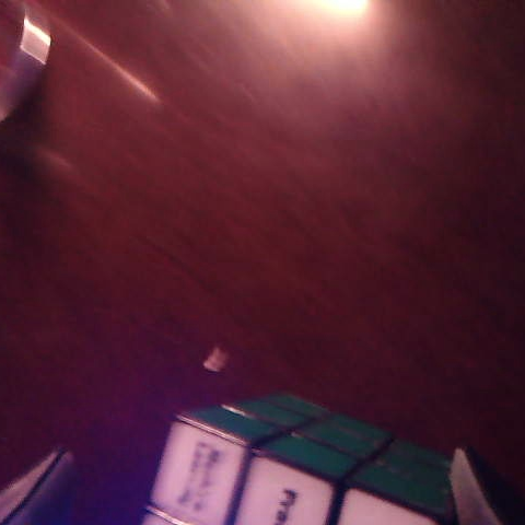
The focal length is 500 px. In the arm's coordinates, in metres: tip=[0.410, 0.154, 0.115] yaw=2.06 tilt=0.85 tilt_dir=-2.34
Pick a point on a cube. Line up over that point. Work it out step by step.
Cube: pixel (302, 465)
Where the gripper would land: (263, 454)
Gap right in the image ≈ 0.008 m
Gap up in the image ≈ -0.001 m
Image right, in the arm's axes = (cos(yaw), sin(yaw)) = (cos(2.06), sin(2.06)) = (-0.470, 0.883)
Image up, in the arm's axes = (-sin(yaw), cos(yaw)) = (-0.883, -0.470)
Move = gap right · image right + gap up · image up = 0.008 · (-0.470, 0.883) + (-0.001) · (-0.883, -0.470) = (-0.003, 0.008) m
Target = tip + move = (0.410, 0.154) + (-0.003, 0.008) = (0.407, 0.162) m
Length of the move = √((-0.003)² + 0.008²) = 0.009 m
Lined up before moving (within 0.02 m)? 0.009 < 0.02, so yes
